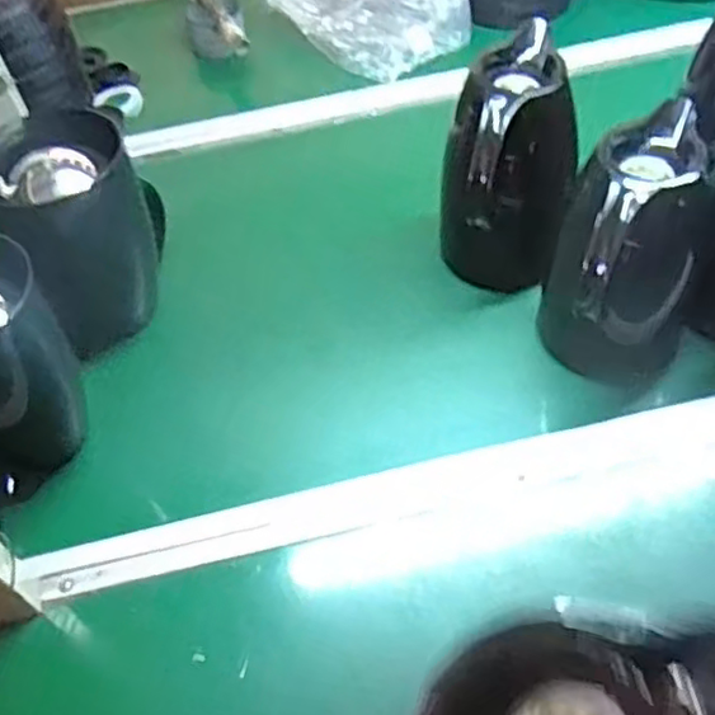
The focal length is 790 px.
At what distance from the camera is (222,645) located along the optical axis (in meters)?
0.582

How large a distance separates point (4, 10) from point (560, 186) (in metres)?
0.647

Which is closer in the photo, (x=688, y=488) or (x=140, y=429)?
(x=688, y=488)

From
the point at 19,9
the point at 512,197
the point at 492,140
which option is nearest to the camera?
the point at 492,140

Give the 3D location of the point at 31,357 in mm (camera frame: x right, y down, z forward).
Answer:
(-261, 2, 639)

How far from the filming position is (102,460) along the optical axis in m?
0.743

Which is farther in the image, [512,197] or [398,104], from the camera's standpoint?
[398,104]

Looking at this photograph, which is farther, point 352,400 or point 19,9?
point 19,9

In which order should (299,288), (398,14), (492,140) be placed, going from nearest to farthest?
(492,140), (299,288), (398,14)

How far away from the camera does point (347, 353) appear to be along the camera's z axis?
77.6 cm

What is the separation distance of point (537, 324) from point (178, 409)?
35.3cm

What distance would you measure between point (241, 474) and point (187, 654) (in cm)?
20.2

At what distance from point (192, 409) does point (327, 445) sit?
0.446 ft

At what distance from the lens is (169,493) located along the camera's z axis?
744 mm

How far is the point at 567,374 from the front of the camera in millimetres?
731

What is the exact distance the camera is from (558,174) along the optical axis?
0.709 meters

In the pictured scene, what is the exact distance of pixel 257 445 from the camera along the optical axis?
0.752 m

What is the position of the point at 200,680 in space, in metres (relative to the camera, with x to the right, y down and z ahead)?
(-0.118, 0.241, 0.569)

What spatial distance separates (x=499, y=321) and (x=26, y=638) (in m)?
0.495

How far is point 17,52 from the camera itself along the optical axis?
92.9 cm

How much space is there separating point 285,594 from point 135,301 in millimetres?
332

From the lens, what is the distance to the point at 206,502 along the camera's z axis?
743 mm

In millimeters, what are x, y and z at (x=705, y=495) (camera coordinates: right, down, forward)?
(284, 113, 627)
